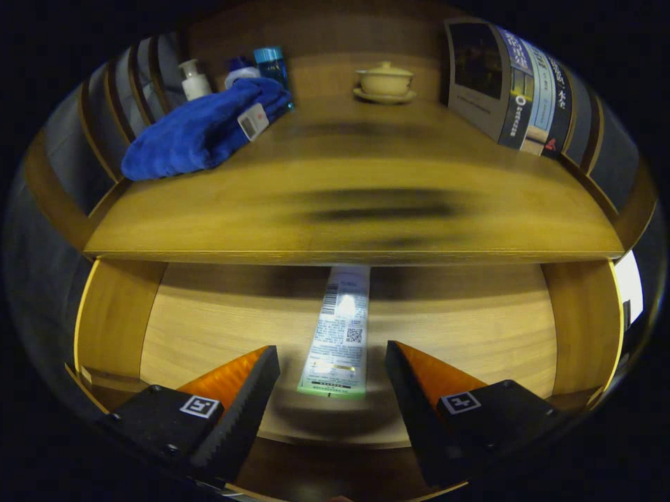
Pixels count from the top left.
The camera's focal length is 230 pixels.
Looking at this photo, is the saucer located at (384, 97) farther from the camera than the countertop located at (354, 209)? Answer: yes
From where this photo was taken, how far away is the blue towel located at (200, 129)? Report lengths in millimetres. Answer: approximately 141 millimetres
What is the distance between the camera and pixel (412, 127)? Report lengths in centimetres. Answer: approximately 19.7 centimetres
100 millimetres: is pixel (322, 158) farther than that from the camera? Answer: yes
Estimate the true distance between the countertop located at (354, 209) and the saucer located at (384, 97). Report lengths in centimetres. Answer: approximately 25.7 centimetres
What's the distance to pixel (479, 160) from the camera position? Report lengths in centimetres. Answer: approximately 15.1 centimetres
